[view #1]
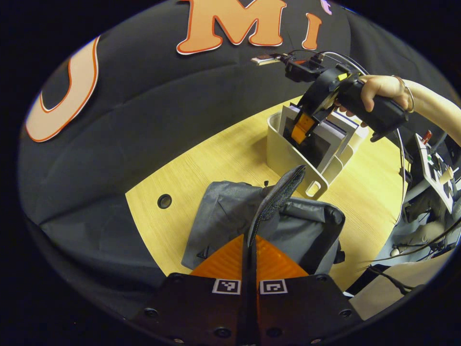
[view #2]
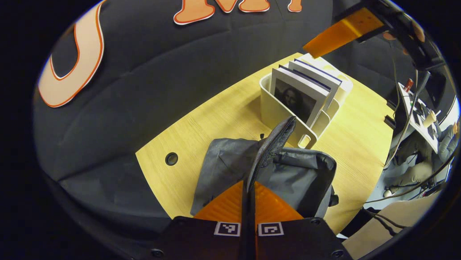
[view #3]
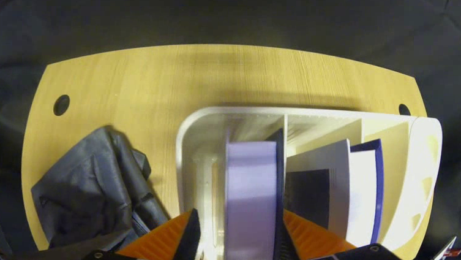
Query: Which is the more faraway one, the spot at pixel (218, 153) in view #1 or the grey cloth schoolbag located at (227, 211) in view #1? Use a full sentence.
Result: Seen from the camera, of the spot at pixel (218, 153) in view #1 and the grey cloth schoolbag located at (227, 211) in view #1 the further one is the spot at pixel (218, 153) in view #1.
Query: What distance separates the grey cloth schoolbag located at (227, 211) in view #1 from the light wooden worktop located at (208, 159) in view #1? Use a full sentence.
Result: The 3D distance between the grey cloth schoolbag located at (227, 211) in view #1 and the light wooden worktop located at (208, 159) in view #1 comes to 9.5 inches.
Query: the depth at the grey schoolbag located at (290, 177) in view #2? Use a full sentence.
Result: The camera depth at the grey schoolbag located at (290, 177) in view #2 is 14.1 inches.
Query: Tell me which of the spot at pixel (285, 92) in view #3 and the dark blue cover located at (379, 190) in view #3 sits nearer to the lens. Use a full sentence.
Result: Looking at the spot at pixel (285, 92) in view #3 and the dark blue cover located at (379, 190) in view #3, the camera sits closer to the dark blue cover located at (379, 190) in view #3.
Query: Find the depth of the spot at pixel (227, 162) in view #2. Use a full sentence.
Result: The camera depth at the spot at pixel (227, 162) in view #2 is 16.6 inches.
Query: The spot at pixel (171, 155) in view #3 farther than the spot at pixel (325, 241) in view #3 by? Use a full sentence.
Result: Subtracting the depth of the spot at pixel (325, 241) in view #3 from that of the spot at pixel (171, 155) in view #3 gives 9.8 inches.
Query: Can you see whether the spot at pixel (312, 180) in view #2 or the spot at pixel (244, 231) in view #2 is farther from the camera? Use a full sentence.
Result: As for the spot at pixel (312, 180) in view #2 and the spot at pixel (244, 231) in view #2, the farther away is the spot at pixel (312, 180) in view #2.
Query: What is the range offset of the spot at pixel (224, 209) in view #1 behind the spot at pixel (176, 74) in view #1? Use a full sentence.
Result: Compared with the spot at pixel (176, 74) in view #1, the spot at pixel (224, 209) in view #1 is farther from the lens by 4.9 inches.
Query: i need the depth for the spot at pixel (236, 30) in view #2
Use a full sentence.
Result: From where the picture was taken, the spot at pixel (236, 30) in view #2 is about 14.7 inches away.
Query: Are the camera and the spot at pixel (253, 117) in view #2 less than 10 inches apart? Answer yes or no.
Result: No.
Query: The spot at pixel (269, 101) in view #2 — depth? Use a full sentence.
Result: The camera sees the spot at pixel (269, 101) in view #2 at a depth of 15.5 inches.
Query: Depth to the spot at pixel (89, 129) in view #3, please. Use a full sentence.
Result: The distance from the camera to the spot at pixel (89, 129) in view #3 comes out to 13.0 inches.
